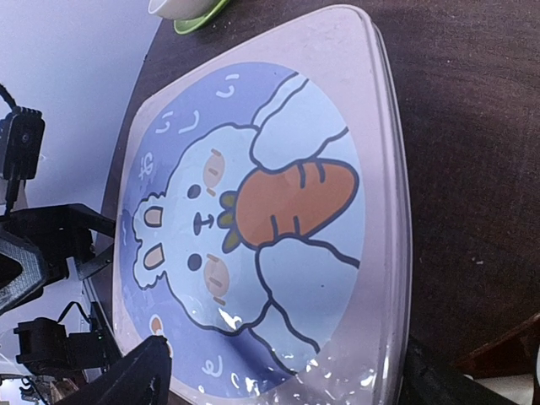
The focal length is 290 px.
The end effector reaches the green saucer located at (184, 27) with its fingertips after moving 4.5in left, 6.4in up and 11.6in forward.
